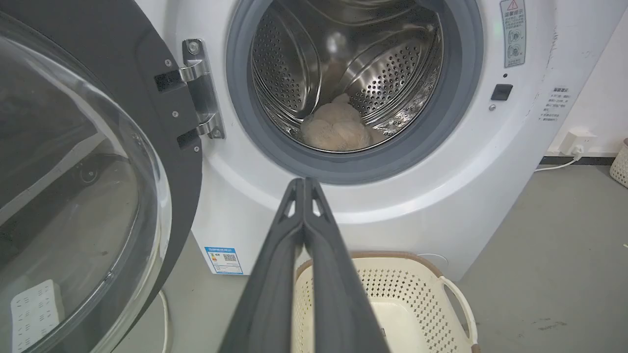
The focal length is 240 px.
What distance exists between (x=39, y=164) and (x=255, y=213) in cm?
30.1

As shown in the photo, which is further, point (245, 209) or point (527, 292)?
point (527, 292)

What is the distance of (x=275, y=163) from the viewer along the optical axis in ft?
1.35

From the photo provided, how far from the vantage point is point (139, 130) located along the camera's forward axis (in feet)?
0.59

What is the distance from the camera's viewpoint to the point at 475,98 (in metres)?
0.33

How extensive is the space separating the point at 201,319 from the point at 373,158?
1.702ft

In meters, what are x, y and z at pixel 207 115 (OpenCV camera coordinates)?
(-0.150, -0.080, 0.351)

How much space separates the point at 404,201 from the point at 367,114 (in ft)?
1.17

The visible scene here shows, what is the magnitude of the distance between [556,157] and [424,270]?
92.2 cm

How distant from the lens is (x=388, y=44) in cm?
62.3

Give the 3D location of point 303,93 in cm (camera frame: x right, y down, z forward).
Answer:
(-1.8, -22.7, 70.8)

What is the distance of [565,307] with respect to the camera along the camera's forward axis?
0.52 meters

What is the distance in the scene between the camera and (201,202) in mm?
443

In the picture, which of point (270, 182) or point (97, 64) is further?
point (270, 182)

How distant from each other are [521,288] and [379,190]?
49.9 cm

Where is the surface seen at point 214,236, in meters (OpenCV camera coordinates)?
(-0.198, 0.139, 0.501)

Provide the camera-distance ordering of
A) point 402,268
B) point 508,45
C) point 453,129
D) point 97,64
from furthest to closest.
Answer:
point 402,268 > point 453,129 > point 508,45 > point 97,64

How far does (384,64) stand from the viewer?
0.65m

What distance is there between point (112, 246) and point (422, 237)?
49.1cm

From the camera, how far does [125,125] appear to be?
0.18 meters

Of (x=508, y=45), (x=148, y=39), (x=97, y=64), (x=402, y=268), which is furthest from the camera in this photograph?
(x=402, y=268)

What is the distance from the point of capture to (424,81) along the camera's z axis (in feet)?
2.11

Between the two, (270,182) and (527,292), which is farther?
(527,292)
